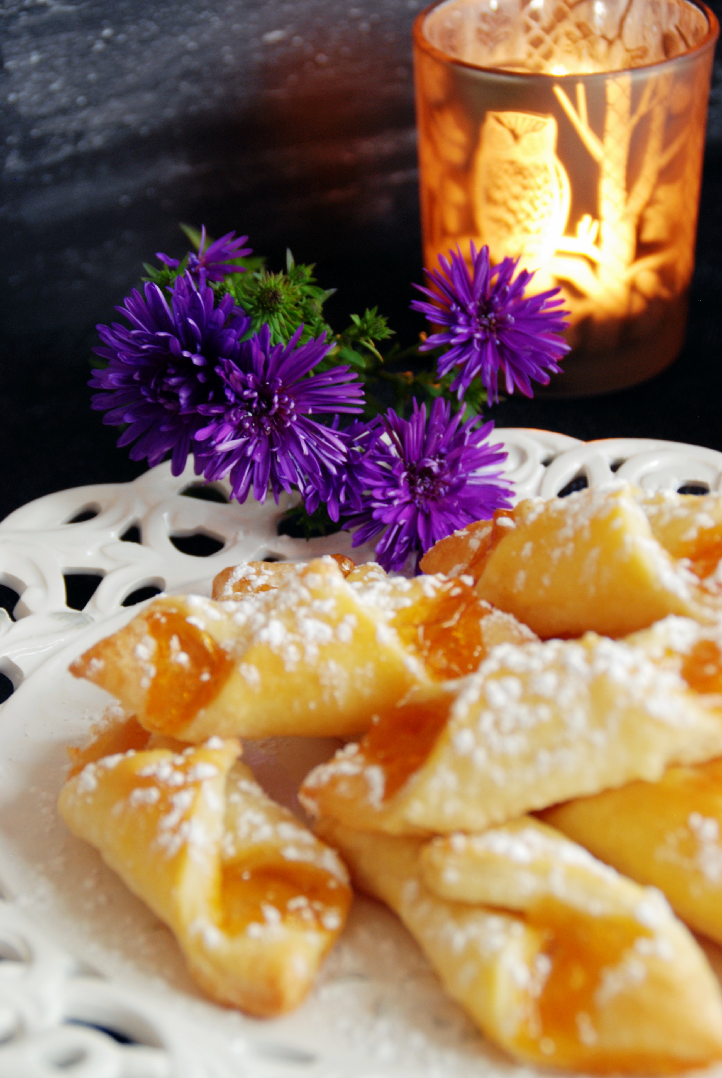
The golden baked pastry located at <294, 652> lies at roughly 294 mm from the camera.
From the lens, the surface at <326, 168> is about 508 mm away.
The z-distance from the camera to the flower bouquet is 349 mm.
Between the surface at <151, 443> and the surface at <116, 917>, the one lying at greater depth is the surface at <151, 443>.
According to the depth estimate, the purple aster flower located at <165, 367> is 353 mm from the camera.
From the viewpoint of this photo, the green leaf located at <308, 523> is 371 mm away.
